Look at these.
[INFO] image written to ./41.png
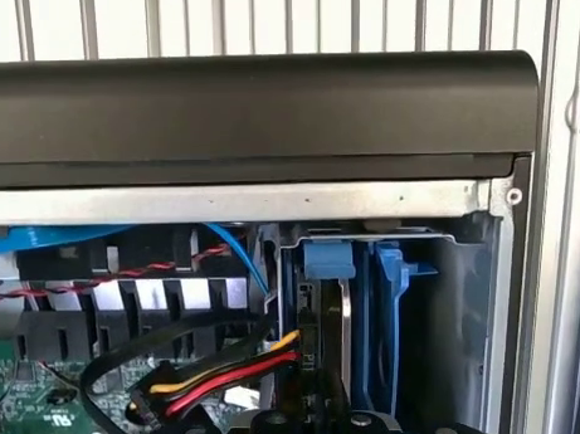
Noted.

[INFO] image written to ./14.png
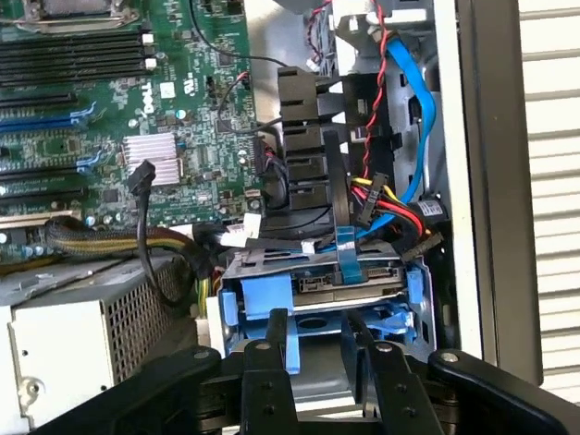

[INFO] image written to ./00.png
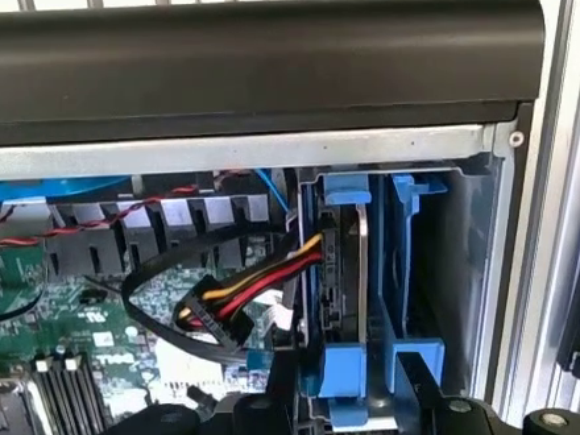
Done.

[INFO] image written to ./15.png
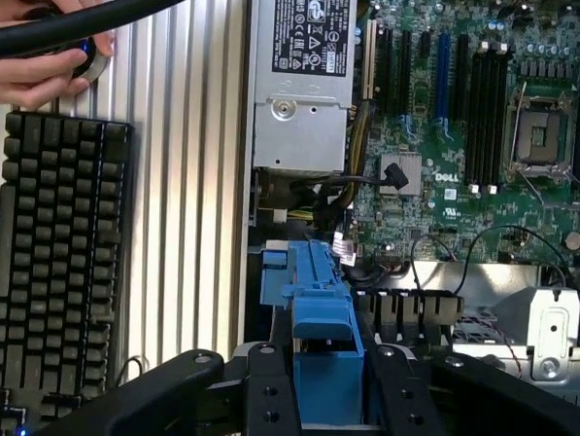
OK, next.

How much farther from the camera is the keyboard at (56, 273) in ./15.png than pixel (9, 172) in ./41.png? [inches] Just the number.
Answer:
9.6
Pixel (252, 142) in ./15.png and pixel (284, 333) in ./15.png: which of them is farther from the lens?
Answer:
pixel (252, 142) in ./15.png
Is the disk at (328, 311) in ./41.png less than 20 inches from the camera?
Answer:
Yes
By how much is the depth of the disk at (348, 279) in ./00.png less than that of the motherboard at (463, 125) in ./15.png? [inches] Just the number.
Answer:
8.2
